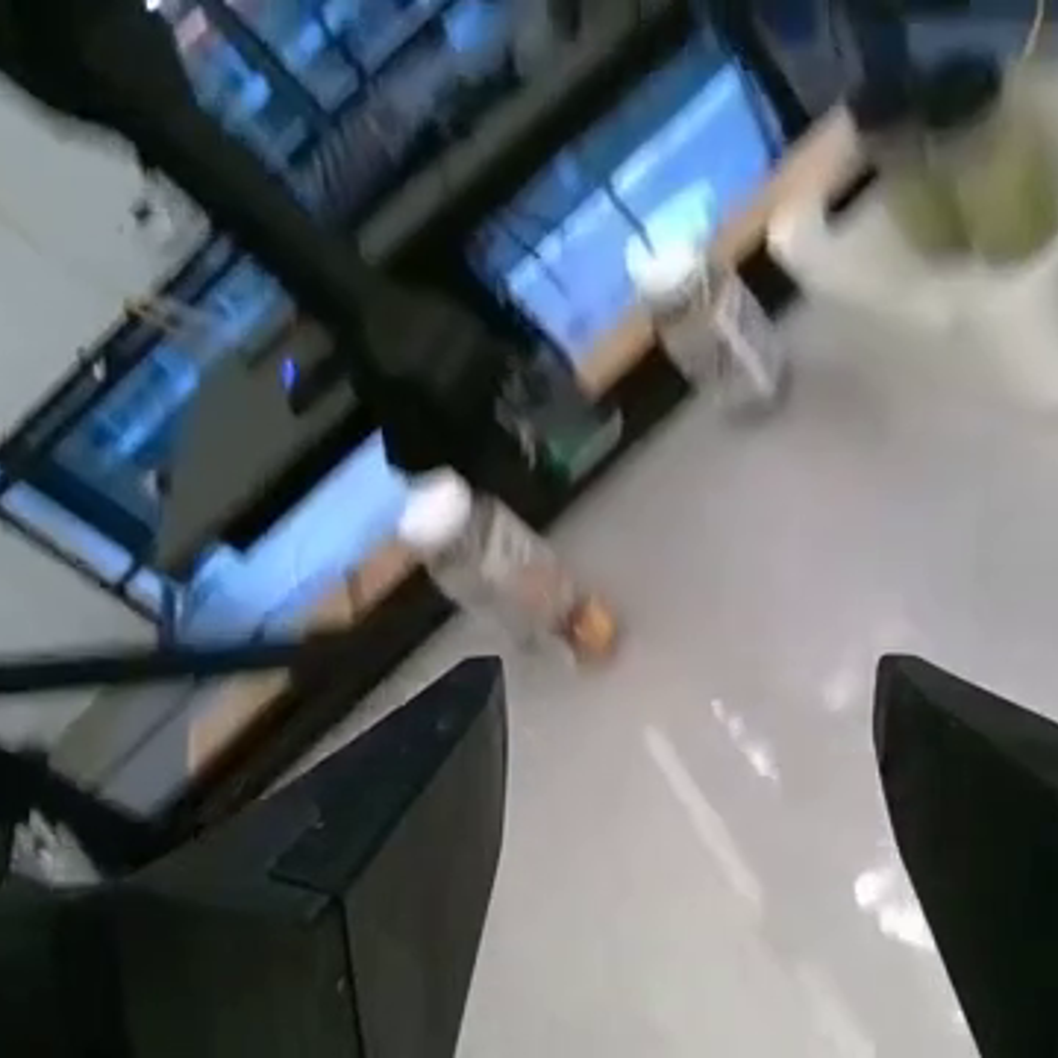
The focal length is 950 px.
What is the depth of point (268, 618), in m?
0.836
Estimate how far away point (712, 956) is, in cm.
36.9
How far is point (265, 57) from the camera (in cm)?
273.9
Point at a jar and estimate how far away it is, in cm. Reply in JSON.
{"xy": [492, 562], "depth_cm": 50.9}
